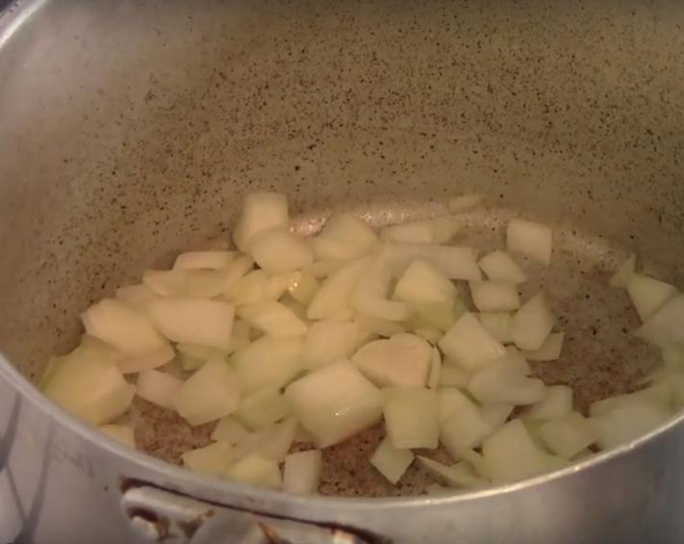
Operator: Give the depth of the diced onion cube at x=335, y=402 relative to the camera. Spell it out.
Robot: thirty-two centimetres
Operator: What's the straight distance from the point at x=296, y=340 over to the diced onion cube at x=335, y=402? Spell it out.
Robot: two centimetres
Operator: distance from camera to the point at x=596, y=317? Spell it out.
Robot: thirty-five centimetres
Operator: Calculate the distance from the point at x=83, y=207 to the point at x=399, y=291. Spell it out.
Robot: seven centimetres
